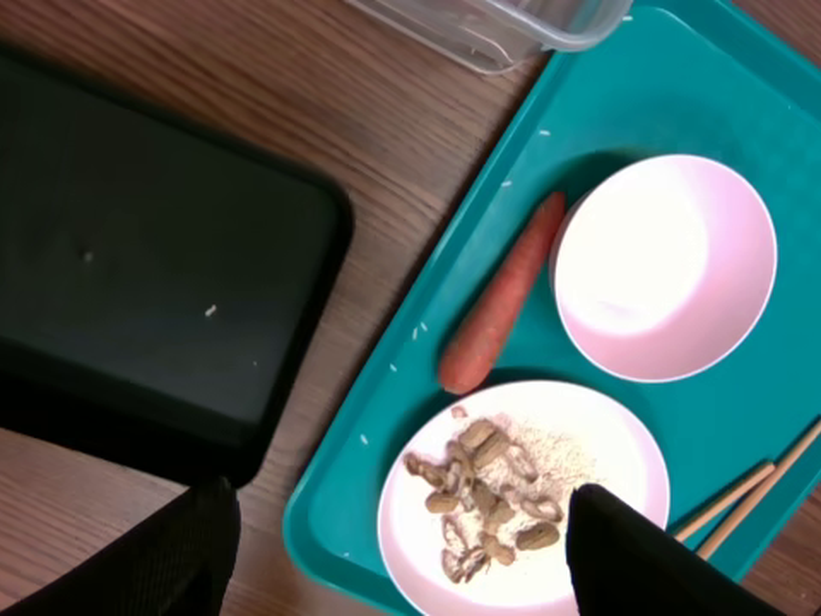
in camera coordinates (x right, y down, z forward), what is the position of the carrot? use millimeters.
(39, 23, 314)

